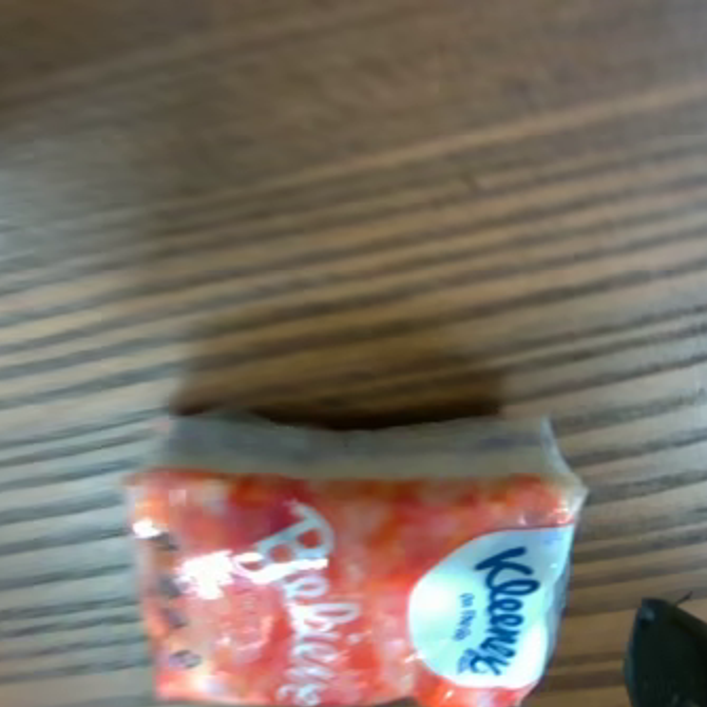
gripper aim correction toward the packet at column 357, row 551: right: 0.4 inches, up: 0.1 inches
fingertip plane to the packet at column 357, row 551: 0.5 inches
